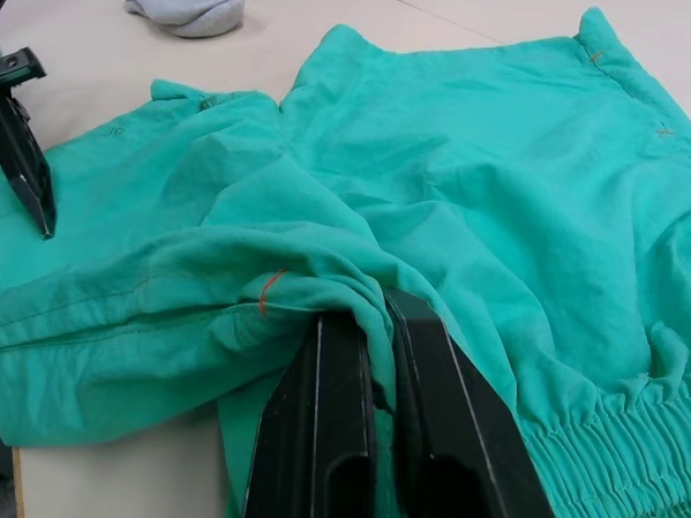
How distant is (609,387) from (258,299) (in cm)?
9.7

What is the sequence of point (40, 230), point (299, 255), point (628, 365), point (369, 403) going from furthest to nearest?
point (40, 230)
point (628, 365)
point (299, 255)
point (369, 403)

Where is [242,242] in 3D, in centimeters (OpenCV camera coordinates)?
(-2.2, -0.3, 9.9)

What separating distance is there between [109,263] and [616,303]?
0.155m

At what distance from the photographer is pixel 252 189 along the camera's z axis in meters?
0.156

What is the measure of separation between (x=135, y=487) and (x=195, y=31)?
37.7 cm

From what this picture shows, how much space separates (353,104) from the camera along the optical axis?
11.22 inches

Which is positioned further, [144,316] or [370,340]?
[144,316]

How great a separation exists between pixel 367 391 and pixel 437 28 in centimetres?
41.5

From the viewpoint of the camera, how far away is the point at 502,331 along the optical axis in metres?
0.131

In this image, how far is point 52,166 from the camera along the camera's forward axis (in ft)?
0.780

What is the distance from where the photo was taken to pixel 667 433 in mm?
106

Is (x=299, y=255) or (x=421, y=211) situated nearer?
(x=299, y=255)

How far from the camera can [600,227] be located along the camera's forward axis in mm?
174

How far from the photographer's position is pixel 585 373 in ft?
0.414

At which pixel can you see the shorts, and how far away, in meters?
(492, 158), 0.197 meters

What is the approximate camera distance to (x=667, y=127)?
25.9 cm

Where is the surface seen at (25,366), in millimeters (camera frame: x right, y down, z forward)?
(-96, 32, 133)
